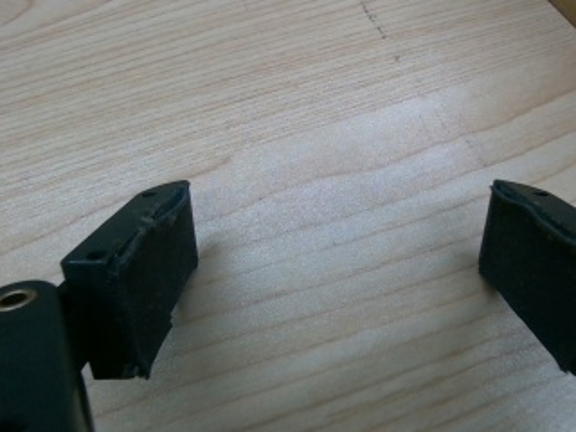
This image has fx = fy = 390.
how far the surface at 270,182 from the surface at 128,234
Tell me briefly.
Straight line: 0.050 meters.
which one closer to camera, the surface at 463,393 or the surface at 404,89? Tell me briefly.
It's the surface at 463,393.
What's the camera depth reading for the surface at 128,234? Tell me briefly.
Estimated at 0.069 meters.
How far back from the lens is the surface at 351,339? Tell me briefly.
The camera is 0.093 meters from the surface at 351,339.
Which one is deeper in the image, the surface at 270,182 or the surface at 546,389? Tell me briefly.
Probably the surface at 270,182.
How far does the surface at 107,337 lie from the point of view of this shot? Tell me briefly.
The camera is 0.067 meters from the surface at 107,337.
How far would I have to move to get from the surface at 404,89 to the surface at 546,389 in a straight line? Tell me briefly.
Just about 0.093 meters.
